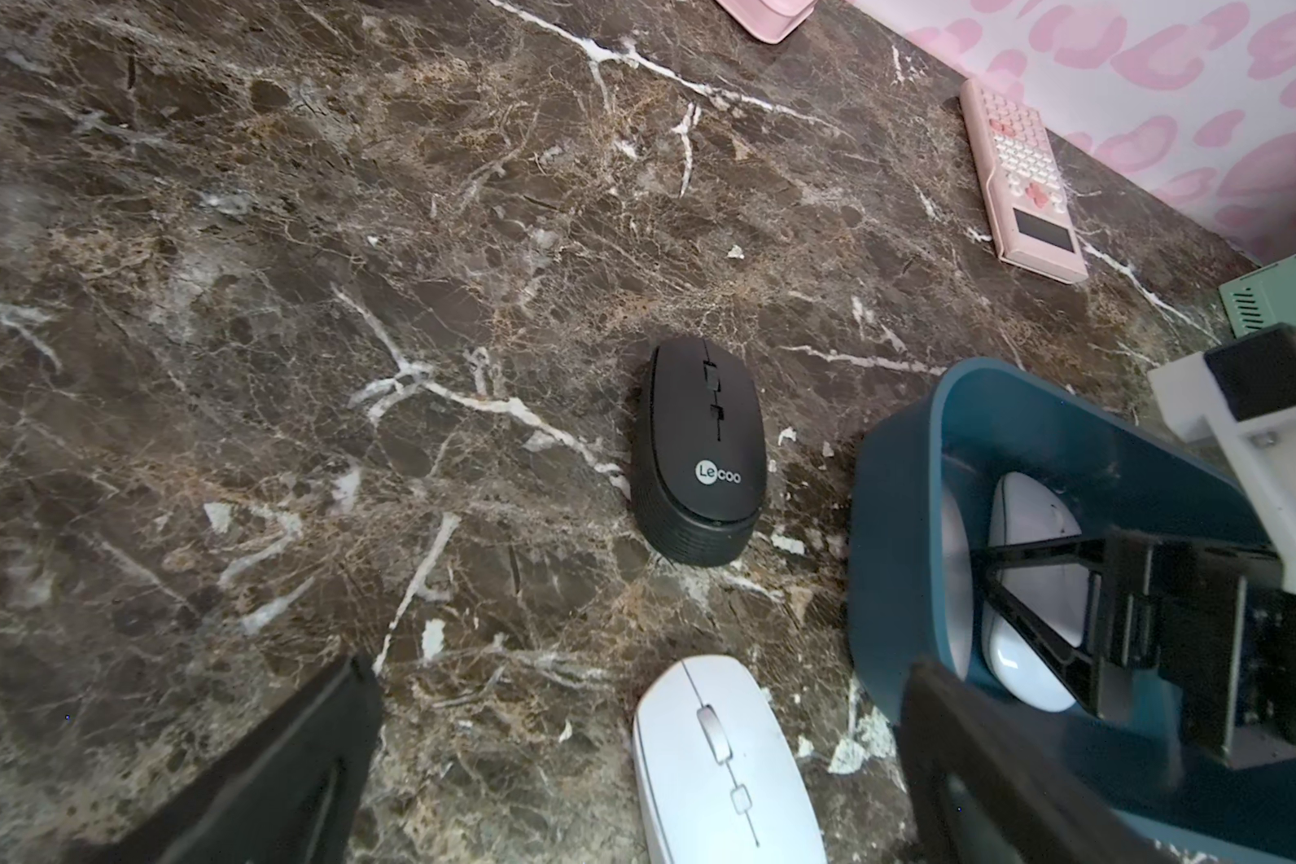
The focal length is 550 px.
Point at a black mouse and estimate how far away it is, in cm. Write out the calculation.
Position in the image: (698, 448)
Edge pixels: (689, 563), (711, 342)
Size in pixels = sqrt((711 - 689)**2 + (563 - 342)**2) = 222 px
Physical size ~ 9.5 cm
Depth = focal length * physical size / size in pixels = 550 * 9.5 / 222 = 23.5 cm
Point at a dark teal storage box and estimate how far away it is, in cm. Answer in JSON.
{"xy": [996, 421], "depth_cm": 28.2}
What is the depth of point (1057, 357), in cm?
38.0
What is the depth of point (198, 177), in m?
0.22
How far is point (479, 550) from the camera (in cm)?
21.1
